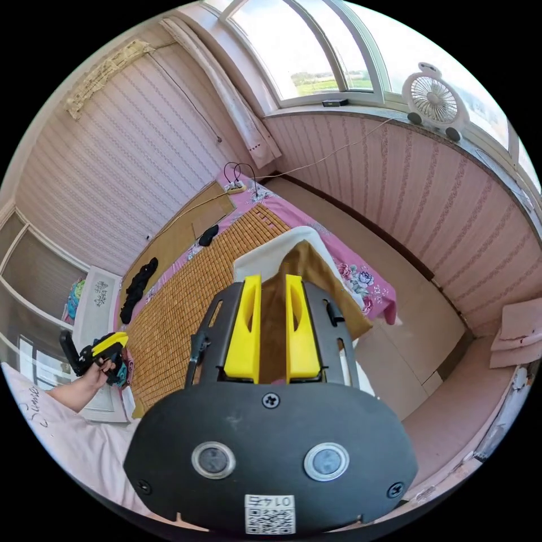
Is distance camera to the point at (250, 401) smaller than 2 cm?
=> no
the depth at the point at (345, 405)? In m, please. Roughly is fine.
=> Estimated at 0.04 m.
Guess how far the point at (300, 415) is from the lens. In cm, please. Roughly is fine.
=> It's 4 cm away.
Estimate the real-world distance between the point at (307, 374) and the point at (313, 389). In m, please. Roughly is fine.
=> Somewhere around 0.01 m.
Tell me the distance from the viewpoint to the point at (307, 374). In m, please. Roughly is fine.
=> 0.06 m, roughly.
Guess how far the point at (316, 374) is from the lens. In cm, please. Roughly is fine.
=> I'd estimate 6 cm.
